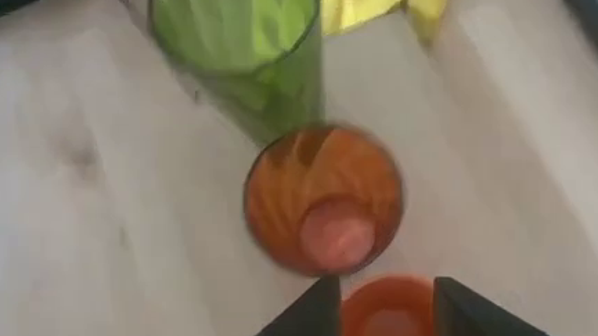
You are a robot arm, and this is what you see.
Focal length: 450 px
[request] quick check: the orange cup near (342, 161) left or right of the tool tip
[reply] left
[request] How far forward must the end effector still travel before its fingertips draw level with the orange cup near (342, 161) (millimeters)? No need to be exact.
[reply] 202
